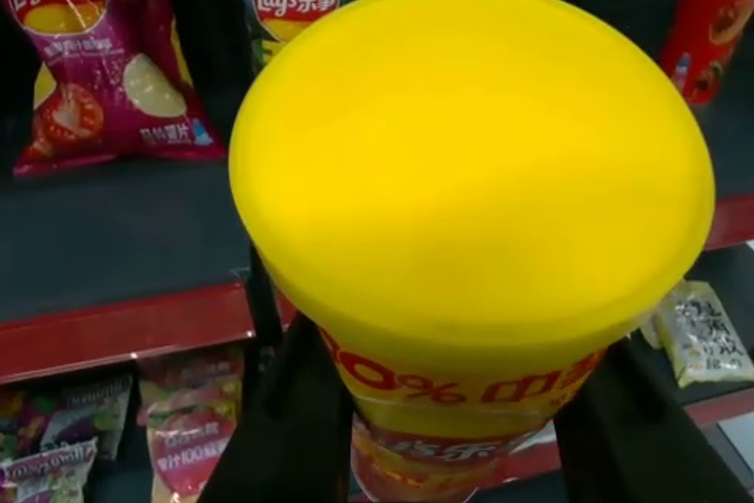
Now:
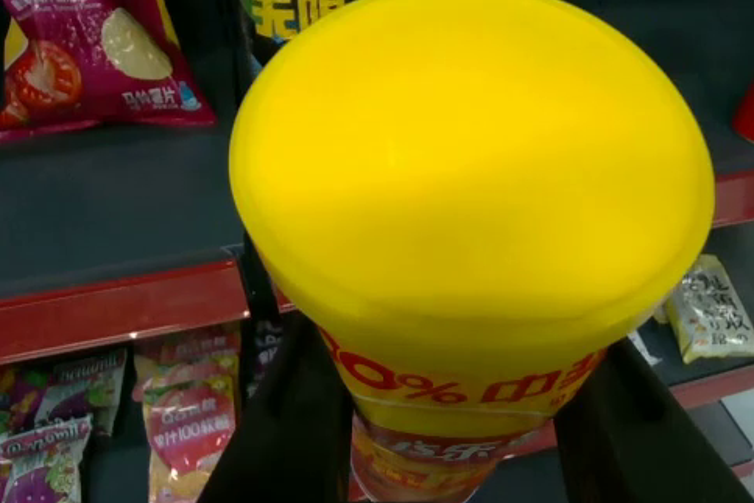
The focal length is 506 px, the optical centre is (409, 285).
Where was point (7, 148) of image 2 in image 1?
[31, 180]
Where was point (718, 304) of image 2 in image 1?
[712, 329]
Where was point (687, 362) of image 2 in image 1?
[682, 386]
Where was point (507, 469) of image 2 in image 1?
[507, 492]
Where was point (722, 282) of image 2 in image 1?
[714, 308]
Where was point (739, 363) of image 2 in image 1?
[733, 388]
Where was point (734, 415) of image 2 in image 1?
[733, 440]
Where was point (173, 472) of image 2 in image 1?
[175, 495]
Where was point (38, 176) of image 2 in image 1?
[60, 206]
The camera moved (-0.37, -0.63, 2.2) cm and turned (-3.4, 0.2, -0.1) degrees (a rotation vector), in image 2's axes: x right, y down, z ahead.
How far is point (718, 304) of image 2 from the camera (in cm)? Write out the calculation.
In image 1: (712, 329)
Lens distortion: small
Corrected for the turn = (712, 329) rotated by (3.4, -0.2, 0.1) degrees = (709, 299)
Parallax in x = 709 - 718 = -9 px, too small to triangulate
Depth by eye: about 79.7 cm
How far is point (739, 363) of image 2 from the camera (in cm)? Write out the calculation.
In image 1: (733, 388)
Lens distortion: small
Corrected for the turn = (733, 388) rotated by (3.4, -0.2, 0.1) degrees = (727, 357)
Parallax in x = 727 - 739 = -12 px
Pixels from centre = 727 - 409 = 318 px
Depth = (focal length * move right - pixels from centre * move ahead) / parallax = (506 * (-0.37) - 318 * 2.2) / (-12) = (-187.22 - 699.6) / (-12) = -886.82 / (-12) = 73.9 cm
